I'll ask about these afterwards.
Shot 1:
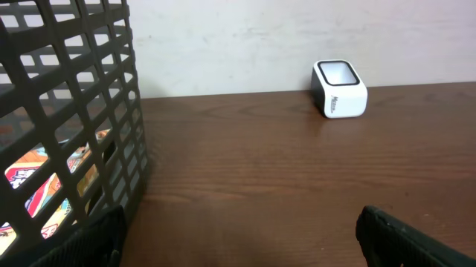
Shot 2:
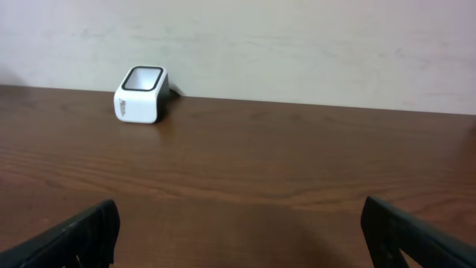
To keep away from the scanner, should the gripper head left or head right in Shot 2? Right.
